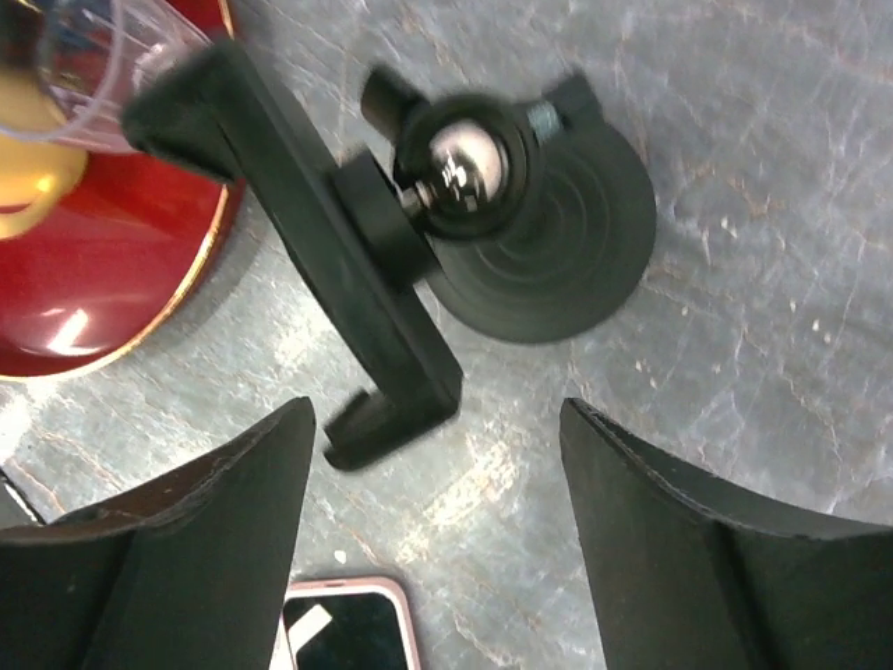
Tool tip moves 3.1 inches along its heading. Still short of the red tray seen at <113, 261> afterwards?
yes
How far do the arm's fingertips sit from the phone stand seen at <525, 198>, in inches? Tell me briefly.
Looks like 2.8 inches.
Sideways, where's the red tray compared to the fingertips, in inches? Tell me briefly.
From here, 7.5 inches to the left.
